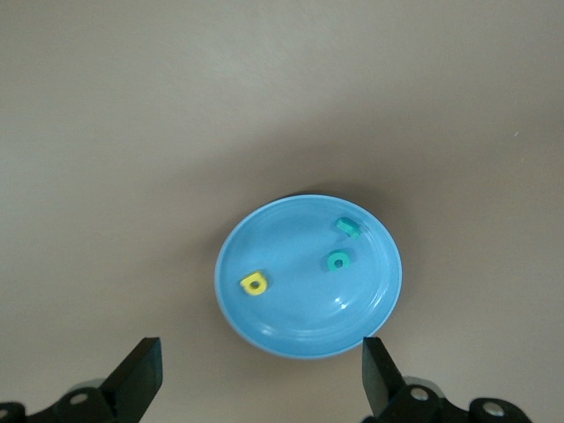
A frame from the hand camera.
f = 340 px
[request] The blue plate near <315, 310> — depth?
[reply] roughly 39.7 cm
[request] right shift needed to reach the blue plate near <315, 310>?
[reply] yes
